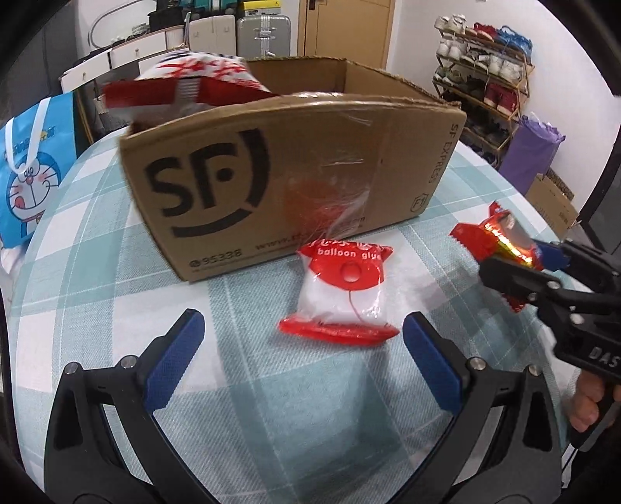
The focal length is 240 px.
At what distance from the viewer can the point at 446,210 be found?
0.820ft

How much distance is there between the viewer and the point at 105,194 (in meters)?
0.250

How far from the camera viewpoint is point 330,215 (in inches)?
6.83

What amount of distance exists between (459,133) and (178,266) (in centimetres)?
24.7

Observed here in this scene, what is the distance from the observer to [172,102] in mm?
95

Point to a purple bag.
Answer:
(529, 145)

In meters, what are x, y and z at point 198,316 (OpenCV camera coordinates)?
(-0.050, 0.036, 0.104)

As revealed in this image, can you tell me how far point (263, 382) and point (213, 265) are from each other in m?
0.090

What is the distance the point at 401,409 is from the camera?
0.121 metres

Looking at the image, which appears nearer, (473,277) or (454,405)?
(454,405)

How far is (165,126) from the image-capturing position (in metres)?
0.083

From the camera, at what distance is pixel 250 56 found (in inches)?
54.20

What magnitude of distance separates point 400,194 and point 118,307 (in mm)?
260

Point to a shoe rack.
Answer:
[484, 65]

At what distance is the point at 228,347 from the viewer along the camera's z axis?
0.482 feet

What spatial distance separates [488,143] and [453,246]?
174.7 centimetres

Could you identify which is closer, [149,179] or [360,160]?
[149,179]

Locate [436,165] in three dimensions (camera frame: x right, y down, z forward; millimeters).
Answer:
(115, -68, 177)

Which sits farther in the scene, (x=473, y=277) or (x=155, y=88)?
(x=473, y=277)
